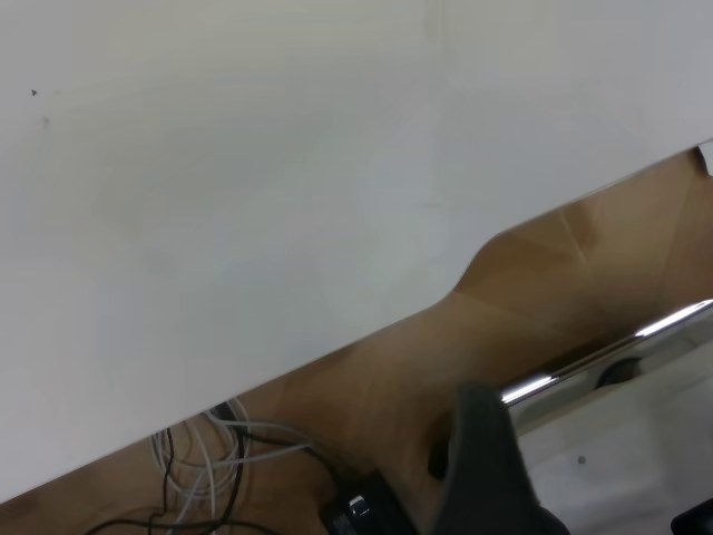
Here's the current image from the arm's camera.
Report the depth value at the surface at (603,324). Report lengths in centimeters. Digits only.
110.5
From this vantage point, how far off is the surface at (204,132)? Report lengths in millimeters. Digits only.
448
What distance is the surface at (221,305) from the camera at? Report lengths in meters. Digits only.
0.438
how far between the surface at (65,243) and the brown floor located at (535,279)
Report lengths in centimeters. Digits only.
81.7
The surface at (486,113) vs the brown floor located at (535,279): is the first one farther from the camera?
No.
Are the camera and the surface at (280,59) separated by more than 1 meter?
No.
